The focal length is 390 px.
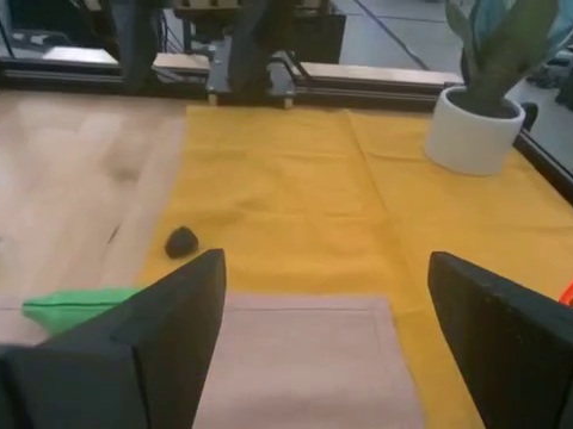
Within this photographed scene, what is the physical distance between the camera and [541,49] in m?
0.379

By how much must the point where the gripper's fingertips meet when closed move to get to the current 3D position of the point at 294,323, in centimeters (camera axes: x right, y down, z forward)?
(-0.6, 6.0, 17.0)

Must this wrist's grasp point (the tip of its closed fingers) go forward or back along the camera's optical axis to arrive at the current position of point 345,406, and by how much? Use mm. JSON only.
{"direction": "forward", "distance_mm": 126}

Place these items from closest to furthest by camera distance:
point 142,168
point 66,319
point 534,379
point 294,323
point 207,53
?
point 534,379 < point 66,319 < point 294,323 < point 142,168 < point 207,53

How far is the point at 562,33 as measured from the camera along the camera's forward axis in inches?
15.09

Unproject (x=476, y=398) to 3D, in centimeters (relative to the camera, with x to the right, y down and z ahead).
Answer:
(4.2, 4.1, 8.5)

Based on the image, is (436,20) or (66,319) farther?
(436,20)

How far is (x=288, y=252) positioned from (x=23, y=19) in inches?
88.84

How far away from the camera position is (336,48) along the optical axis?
2476mm

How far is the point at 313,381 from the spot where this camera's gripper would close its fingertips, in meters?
0.163

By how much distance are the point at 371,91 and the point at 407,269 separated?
367 mm

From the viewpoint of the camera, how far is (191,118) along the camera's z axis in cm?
51.0

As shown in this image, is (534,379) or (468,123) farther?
(468,123)

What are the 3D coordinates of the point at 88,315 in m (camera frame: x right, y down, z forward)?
(-0.124, 0.063, 0.244)

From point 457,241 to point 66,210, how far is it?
0.365m

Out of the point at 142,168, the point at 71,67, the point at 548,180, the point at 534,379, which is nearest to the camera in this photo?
the point at 534,379

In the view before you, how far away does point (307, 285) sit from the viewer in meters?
0.308

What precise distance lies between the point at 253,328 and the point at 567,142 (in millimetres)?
2959

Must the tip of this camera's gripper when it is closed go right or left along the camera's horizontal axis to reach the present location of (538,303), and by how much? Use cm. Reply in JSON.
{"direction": "right", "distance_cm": 3.7}

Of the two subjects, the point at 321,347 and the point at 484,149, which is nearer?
the point at 321,347

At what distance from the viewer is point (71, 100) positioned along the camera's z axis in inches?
20.64

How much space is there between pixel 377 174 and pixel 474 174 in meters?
0.120

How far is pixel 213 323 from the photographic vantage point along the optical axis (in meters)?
0.102

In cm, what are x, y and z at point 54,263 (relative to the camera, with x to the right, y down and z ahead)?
(-18.2, 3.9, 30.5)

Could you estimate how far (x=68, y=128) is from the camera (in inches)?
18.44

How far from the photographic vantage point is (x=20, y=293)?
28.0cm
